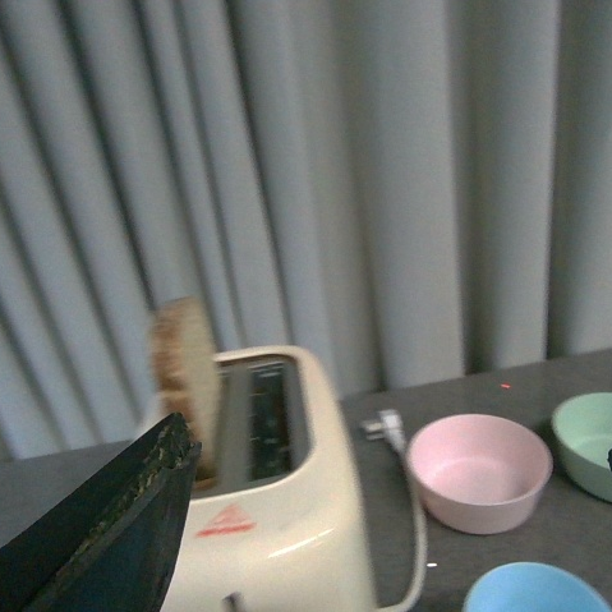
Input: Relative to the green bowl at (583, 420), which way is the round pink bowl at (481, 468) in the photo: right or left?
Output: left
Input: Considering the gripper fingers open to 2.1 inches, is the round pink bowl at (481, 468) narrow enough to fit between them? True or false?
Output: False.
